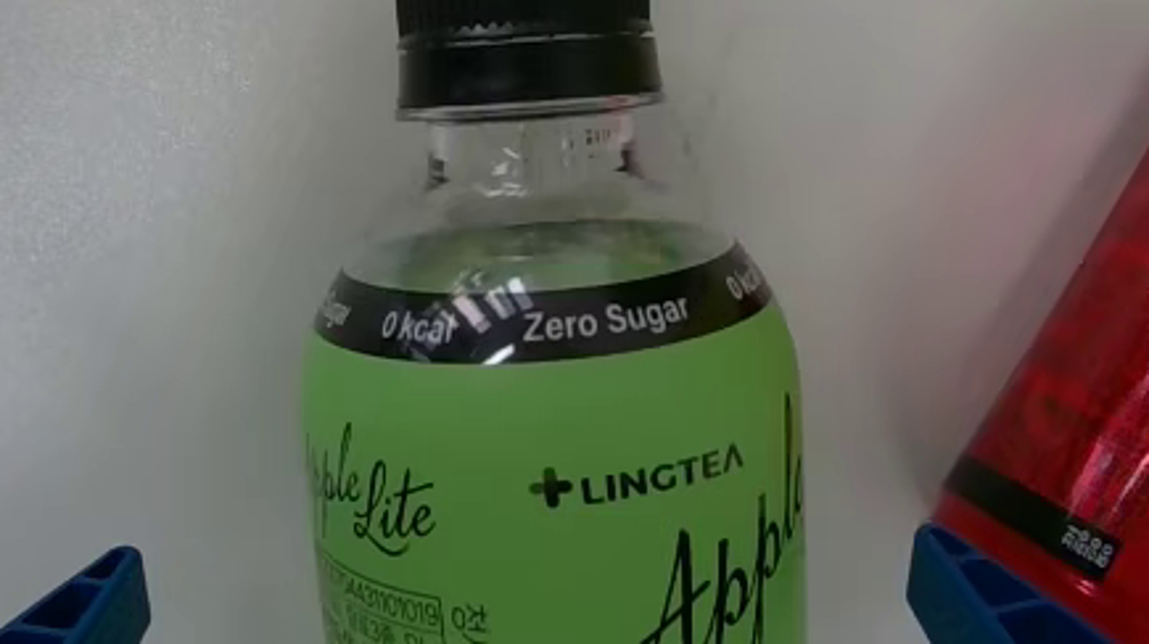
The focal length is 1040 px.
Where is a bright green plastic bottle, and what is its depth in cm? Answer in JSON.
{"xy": [561, 581], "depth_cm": 10.6}
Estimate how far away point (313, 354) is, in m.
0.12
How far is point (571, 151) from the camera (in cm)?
11.9
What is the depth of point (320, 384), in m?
0.12
